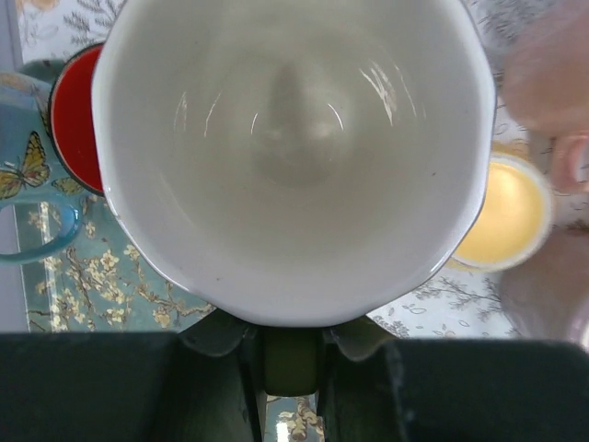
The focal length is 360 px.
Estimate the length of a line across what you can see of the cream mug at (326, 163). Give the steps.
Actual size ≈ 8.5 cm
Edges: (99, 163), (487, 163)
Apparent size = 487 - 99 = 388 px
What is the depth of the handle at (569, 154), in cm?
21.7
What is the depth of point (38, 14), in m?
0.299
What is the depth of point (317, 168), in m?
0.121
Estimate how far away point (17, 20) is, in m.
0.304
